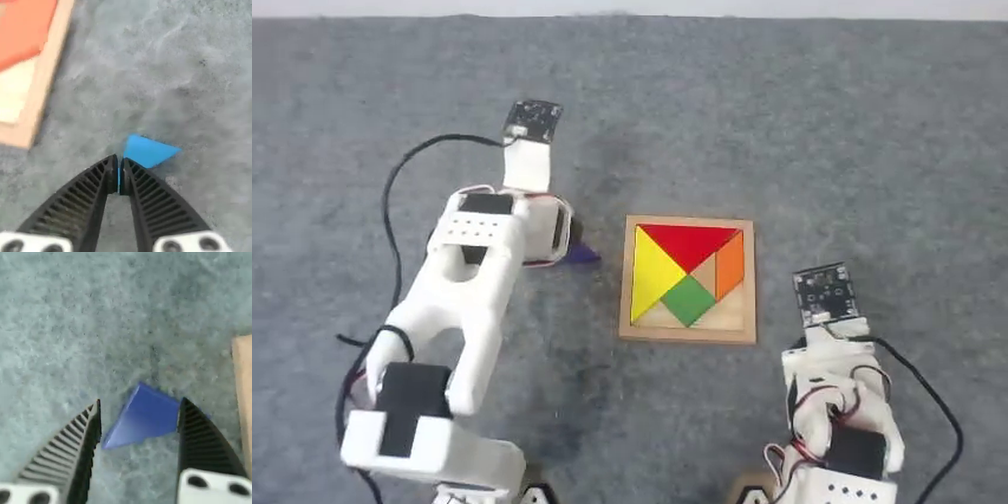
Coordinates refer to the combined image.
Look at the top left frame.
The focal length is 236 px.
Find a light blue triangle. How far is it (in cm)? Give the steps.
Location: (147, 149)
Edges: (125, 146), (166, 159)
Span in the image = sqrt((166 - 125)**2 + (159 - 146)**2) = 43 px
Actual span ~ 2.7 cm
Depth = focal length * actual span / span in the image = 236 * 2.7 / 43 = 14.8 cm
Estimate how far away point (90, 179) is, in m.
0.11
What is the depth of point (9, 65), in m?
0.14
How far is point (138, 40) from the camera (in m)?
0.17
